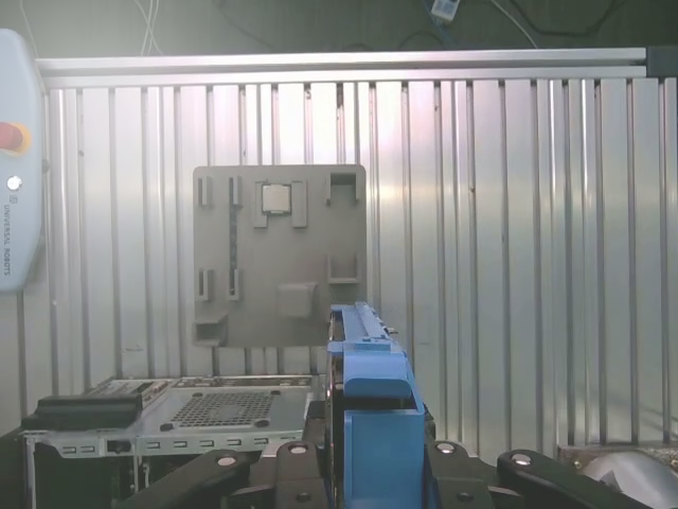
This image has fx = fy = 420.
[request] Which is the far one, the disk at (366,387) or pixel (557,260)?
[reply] Pixel (557,260).
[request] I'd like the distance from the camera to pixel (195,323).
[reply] About 46.8 cm.
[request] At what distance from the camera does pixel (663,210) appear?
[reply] About 51.9 cm.
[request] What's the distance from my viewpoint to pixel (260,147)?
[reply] About 51.5 cm.
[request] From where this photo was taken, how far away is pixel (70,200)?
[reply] About 51.2 cm.
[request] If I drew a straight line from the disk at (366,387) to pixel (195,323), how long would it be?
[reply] About 39.0 cm.
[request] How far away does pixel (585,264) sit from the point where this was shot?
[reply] About 51.8 cm.
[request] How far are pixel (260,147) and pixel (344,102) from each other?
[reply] About 11.8 cm.
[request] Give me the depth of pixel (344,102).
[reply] About 51.5 cm.
